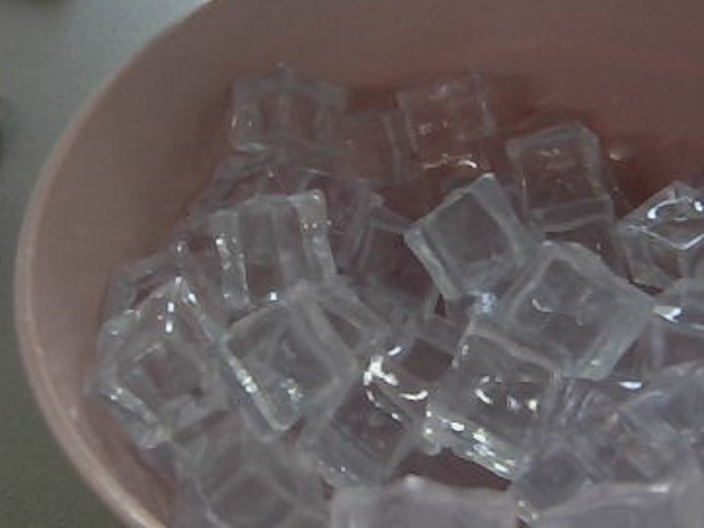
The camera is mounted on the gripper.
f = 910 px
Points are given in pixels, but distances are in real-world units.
point (369, 73) to point (556, 484) straight line: 13.2 centimetres
point (486, 205) distance from point (508, 12): 6.4 centimetres
measured distance point (699, 491) to point (697, 28): 13.7 centimetres
point (486, 205) range from camera: 22.6 centimetres
point (556, 484) vs point (369, 73) farther: point (369, 73)
point (545, 289) distance from lens: 21.0 centimetres
point (699, 491) compared to point (697, 28), nearer: point (699, 491)
